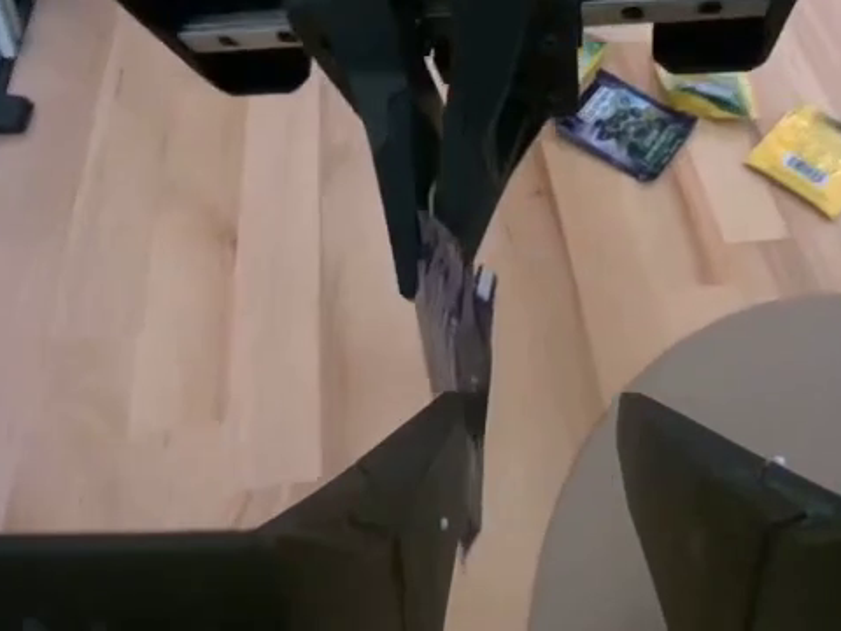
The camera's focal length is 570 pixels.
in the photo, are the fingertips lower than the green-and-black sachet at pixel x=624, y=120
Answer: yes
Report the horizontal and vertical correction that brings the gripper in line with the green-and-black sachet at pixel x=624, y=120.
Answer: 2.9 inches to the right / 1.8 inches up
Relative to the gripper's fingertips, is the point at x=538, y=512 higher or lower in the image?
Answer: lower
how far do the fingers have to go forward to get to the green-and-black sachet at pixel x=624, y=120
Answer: 11.6 inches
